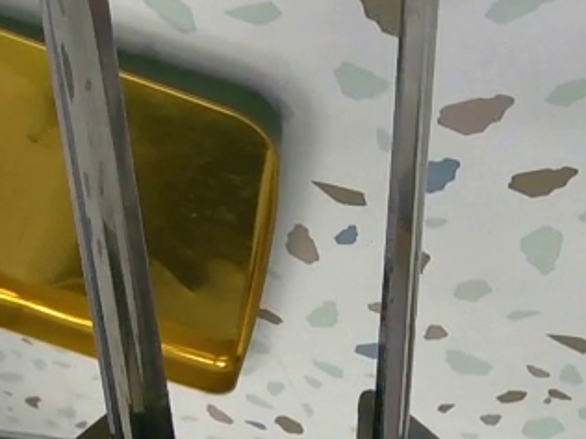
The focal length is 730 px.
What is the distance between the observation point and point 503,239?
0.788 feet

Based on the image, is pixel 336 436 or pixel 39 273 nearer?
pixel 39 273

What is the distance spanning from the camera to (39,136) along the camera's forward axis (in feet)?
0.849

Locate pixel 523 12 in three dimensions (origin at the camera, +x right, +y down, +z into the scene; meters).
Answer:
(0.055, -0.049, 0.184)

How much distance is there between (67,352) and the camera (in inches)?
15.03

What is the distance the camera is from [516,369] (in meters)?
0.290

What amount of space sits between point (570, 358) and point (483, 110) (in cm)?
12.0

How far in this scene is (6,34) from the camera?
21.2 centimetres

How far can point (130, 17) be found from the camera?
0.703 feet

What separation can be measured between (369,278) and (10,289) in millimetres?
181

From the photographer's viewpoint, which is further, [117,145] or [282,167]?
[282,167]

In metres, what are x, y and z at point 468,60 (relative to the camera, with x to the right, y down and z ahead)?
(0.045, -0.041, 0.197)

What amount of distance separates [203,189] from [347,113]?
64 millimetres

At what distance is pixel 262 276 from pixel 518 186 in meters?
0.098

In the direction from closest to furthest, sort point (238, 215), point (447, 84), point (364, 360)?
1. point (447, 84)
2. point (238, 215)
3. point (364, 360)

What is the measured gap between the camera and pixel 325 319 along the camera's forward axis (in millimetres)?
299

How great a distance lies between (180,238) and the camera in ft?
0.923

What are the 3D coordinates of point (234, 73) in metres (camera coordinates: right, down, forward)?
(-0.017, -0.042, 0.219)

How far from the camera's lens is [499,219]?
23.4 cm

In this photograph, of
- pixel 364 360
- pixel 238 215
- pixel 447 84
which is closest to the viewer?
pixel 447 84

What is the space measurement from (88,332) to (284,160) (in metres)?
0.161

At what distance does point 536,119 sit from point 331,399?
187mm

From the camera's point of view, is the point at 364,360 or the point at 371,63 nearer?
the point at 371,63
